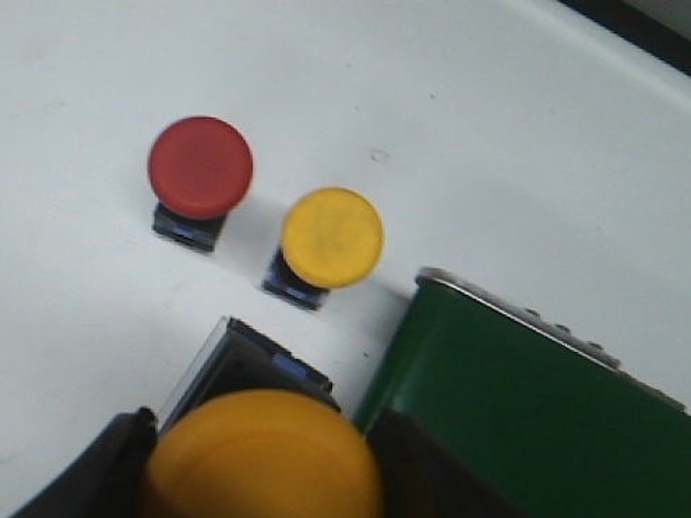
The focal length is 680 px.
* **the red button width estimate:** 4 centimetres
